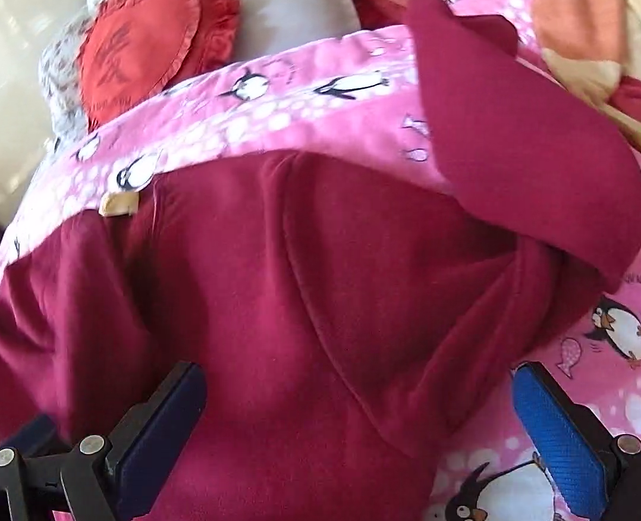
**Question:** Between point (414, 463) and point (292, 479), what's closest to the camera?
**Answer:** Point (414, 463).

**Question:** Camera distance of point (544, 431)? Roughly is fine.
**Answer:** 79 mm.

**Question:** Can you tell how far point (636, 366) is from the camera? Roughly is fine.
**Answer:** 136 mm.

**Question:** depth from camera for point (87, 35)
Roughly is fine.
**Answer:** 610 mm.

